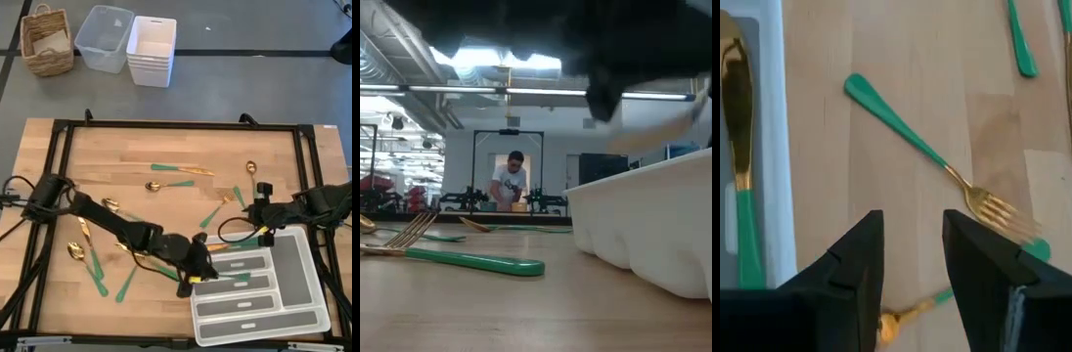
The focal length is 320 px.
From the viewpoint of this photo, the fork located at (x=934, y=160) is 23.6 cm away.
Centering the tool tip on the fork located at (x=934, y=160) calls for a sideways translation of 2.6 cm right.
